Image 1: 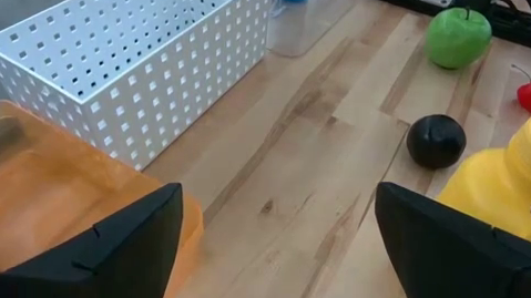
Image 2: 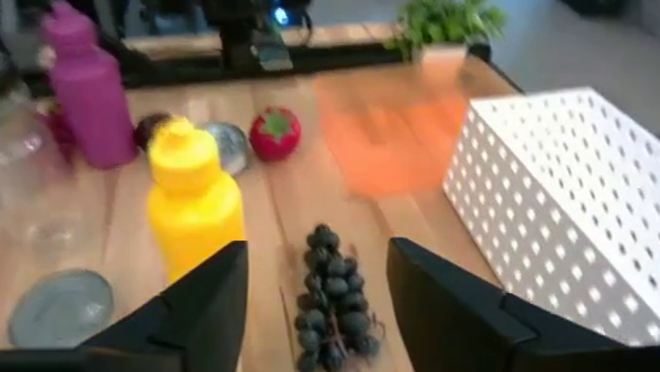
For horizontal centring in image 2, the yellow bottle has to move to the right.
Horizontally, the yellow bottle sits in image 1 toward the right.
